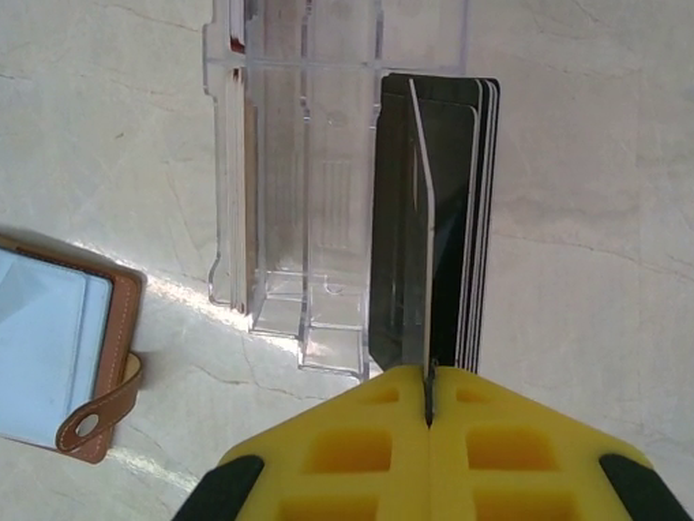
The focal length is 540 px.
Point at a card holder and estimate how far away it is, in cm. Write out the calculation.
Pixel: (64, 306)
Opposite edges: (63, 453), (67, 247)
Span in the image = √((67 − 63)² + (453 − 247)²) = 206 px
Real span ≈ 9.1 cm
Distance from the camera = focal length × real span ÷ span in the image = 540 × 9.1 ÷ 206 = 23.9 cm
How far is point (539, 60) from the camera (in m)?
0.225
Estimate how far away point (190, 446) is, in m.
0.272
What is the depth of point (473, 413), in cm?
7.2
